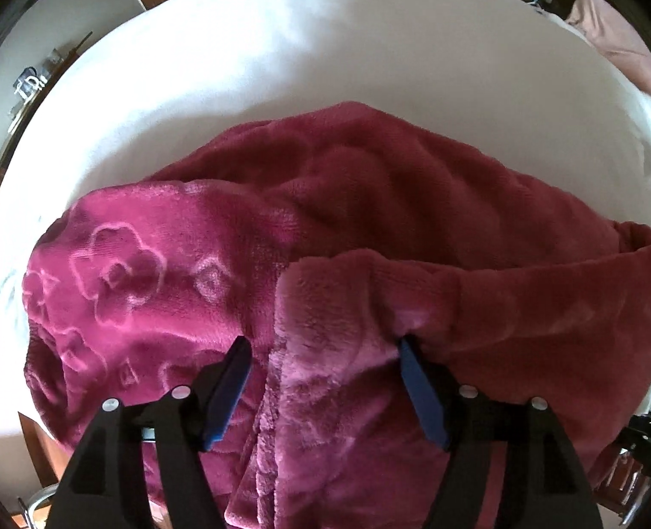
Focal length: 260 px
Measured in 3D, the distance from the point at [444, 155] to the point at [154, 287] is 19.8 cm.
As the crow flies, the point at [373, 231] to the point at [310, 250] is 3.7 cm.
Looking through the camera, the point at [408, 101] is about 19.7 cm away.
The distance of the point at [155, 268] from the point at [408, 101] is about 23.9 cm.
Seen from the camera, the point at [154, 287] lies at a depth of 13.1 cm.
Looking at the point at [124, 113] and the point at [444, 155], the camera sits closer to the point at [444, 155].
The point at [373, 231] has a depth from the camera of 14.2 cm.
